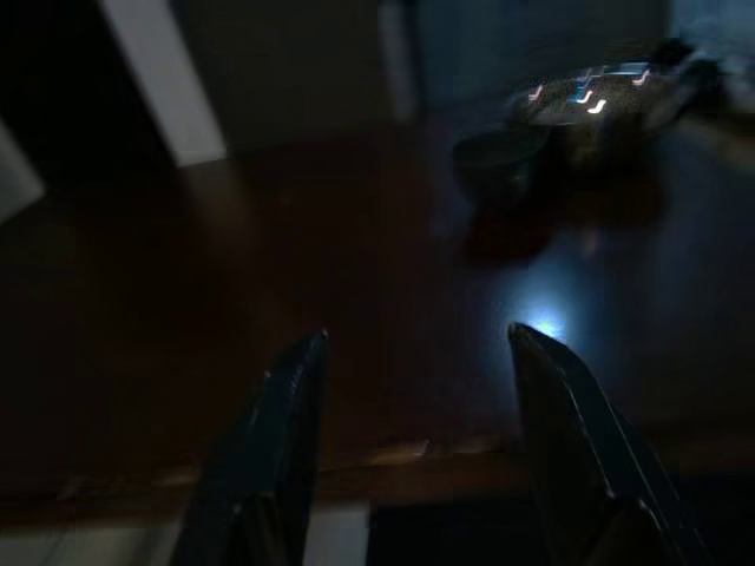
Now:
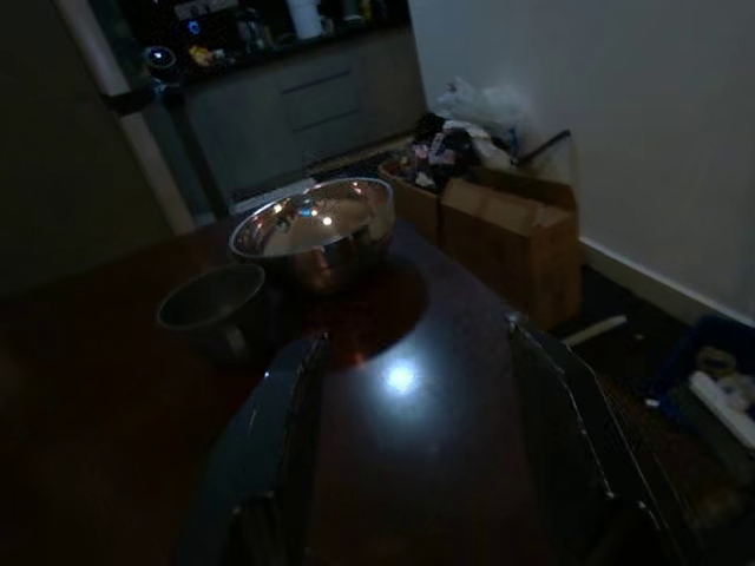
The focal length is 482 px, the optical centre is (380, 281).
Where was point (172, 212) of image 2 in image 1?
[397, 101]
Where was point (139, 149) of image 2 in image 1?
[384, 34]
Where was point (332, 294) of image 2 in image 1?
[594, 173]
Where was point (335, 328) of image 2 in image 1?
[598, 201]
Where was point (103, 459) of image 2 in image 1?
[389, 256]
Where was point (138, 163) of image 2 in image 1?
[379, 48]
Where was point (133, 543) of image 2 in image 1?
[430, 310]
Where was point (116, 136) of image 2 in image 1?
[367, 19]
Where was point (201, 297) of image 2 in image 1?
[476, 151]
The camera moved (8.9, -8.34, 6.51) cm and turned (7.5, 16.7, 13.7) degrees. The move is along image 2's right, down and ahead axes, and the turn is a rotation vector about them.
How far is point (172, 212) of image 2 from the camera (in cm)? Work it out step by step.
Match in image 1: (397, 101)
Lens distortion: small
With the camera's turn undone = (397, 101) rotated by (-7.5, -16.7, -13.7) degrees = (220, 181)
Disparity in x = 220 − 172 = 48 px
Pixels from centre = 220 − 380 = -160 px
Depth = (focal length × move right − pixels from centre × move ahead) ÷ disparity = (482 × 8.9 − (-160) × 6.51) ÷ 48 = (4289.8 − (-1041.6)) ÷ 48 = 5331.4 ÷ 48 = 111.1 cm
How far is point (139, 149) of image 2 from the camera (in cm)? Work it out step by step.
Match in image 1: (384, 34)
Lens distortion: small
With the camera's turn undone = (384, 34) rotated by (-7.5, -16.7, -13.7) degrees = (192, 120)
Disparity in x = 192 − 139 = 53 px
Pixels from centre = 192 − 380 = -188 px
Depth = (focal length × move right − pixels from centre × move ahead) ÷ disparity = (482 × 8.9 − (-188) × 6.51) ÷ 53 = (4289.8 − (-1223.88)) ÷ 53 = 5513.68 ÷ 53 = 104.0 cm
